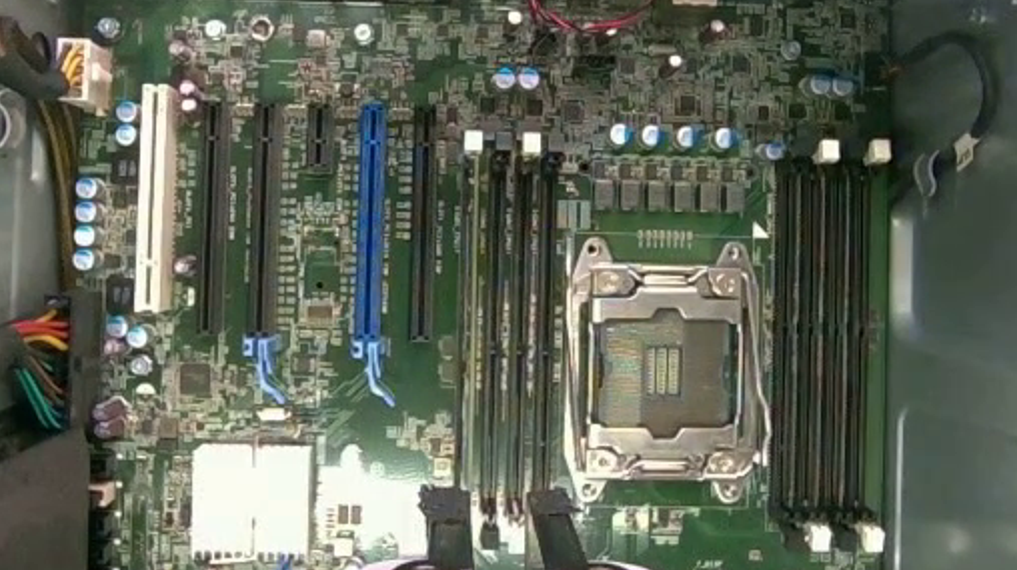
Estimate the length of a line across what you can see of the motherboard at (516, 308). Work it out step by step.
Actual size ≈ 30.9 cm
Endpoints: (112, 316), (886, 301)
Size in the image = sqrt((886 - 112)^2 + (316 - 301)^2) = 774 px
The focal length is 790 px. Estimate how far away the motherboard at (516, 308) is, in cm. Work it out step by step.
Depth = focal length * actual size / size in the image = 790 * 30.9 / 774 = 31.5 cm
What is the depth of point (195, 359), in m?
0.310
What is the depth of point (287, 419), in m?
0.310
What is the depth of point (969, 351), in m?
0.272
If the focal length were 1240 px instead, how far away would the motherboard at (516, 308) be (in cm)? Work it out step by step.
Depth = focal length * actual size / size in the image = 1240 * 30.9 / 774 = 49.5 cm
